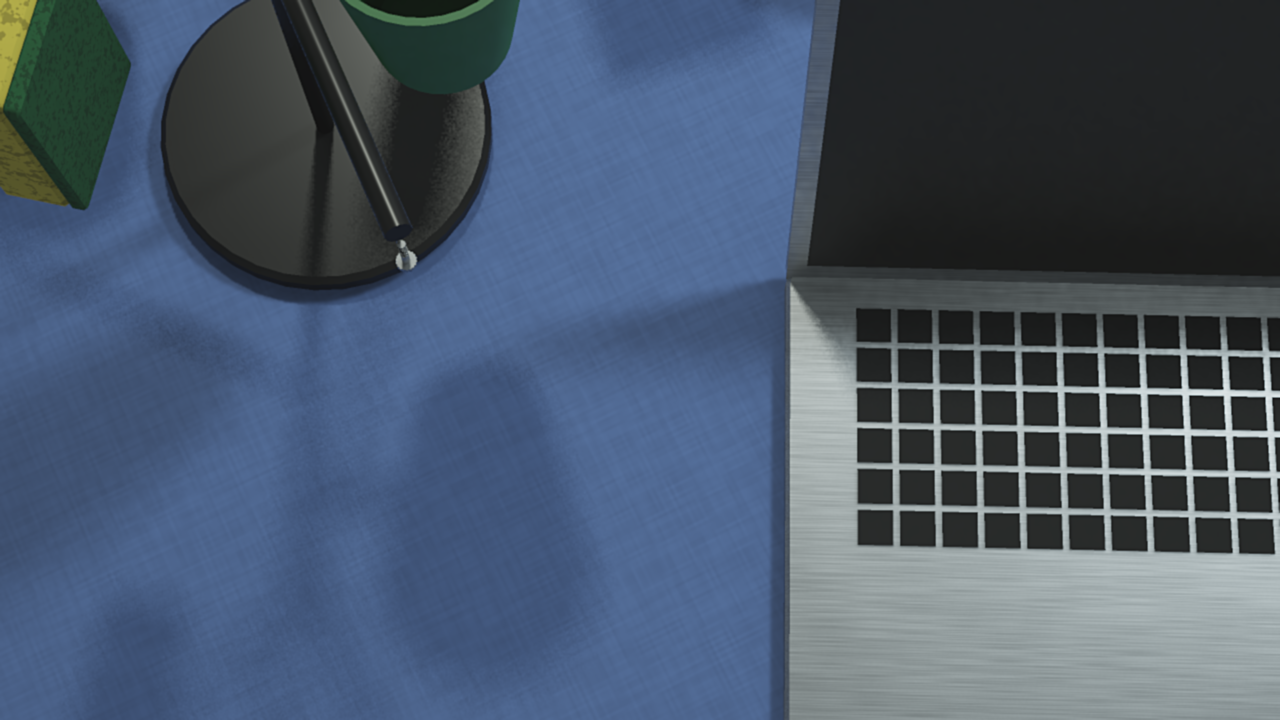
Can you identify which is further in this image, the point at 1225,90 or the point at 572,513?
the point at 572,513

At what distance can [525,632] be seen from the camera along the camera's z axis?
96.8 cm

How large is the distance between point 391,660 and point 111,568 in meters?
0.134

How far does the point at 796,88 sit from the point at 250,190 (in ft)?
0.869

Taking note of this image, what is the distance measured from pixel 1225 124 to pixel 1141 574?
204 millimetres

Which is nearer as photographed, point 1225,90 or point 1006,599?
point 1225,90

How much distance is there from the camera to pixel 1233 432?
0.983 meters

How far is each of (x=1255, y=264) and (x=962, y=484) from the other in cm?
16.9

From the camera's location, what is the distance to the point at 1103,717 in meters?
0.947

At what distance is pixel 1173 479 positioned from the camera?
3.202ft

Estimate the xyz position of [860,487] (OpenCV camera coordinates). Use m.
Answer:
(0.099, 0.058, 0.974)

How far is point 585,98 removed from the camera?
3.412 feet

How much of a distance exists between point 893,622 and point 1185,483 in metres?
0.148

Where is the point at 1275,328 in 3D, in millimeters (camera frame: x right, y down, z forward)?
(293, -15, 996)

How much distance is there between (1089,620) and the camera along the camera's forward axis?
959mm

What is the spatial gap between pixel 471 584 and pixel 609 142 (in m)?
0.223

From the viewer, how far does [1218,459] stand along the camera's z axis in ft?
3.211

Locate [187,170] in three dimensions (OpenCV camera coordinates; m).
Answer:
(-0.212, -0.089, 1.013)

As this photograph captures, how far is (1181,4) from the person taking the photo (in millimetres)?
855

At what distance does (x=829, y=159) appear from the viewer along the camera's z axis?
0.934m
